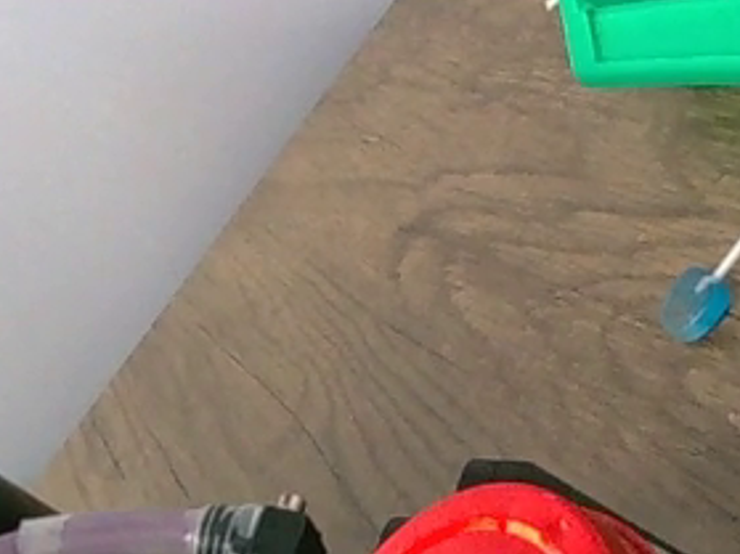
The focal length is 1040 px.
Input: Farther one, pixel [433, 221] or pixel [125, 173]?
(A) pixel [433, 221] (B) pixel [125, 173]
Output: B
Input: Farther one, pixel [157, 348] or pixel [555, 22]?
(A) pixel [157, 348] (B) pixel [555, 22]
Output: A
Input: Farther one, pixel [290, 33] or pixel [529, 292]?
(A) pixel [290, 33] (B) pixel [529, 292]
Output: A
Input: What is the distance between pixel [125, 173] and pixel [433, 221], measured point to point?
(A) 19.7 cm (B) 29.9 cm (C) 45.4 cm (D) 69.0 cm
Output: B
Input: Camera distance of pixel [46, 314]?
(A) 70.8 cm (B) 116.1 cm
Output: A
